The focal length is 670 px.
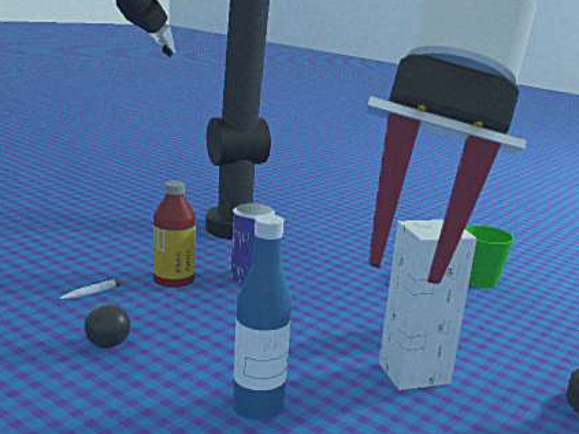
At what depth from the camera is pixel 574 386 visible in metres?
0.80

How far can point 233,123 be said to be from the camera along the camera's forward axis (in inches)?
48.44

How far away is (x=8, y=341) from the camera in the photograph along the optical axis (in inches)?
34.99

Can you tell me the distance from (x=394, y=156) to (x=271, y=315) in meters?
0.36

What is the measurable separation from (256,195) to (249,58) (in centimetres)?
44.3

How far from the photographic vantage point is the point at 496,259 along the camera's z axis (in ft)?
3.67

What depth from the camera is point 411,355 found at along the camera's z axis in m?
0.81

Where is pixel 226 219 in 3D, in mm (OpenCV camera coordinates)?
(-118, 6, 1284)

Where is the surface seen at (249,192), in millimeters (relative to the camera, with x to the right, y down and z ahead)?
(-75, -46, 1288)

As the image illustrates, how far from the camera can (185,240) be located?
41.39 inches

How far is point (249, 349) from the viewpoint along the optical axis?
0.73m

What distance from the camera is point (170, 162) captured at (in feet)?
5.84

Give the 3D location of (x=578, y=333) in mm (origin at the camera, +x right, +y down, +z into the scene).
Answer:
(449, 181, 1003)

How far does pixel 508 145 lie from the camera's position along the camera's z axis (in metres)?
0.39

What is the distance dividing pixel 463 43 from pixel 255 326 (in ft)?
1.41
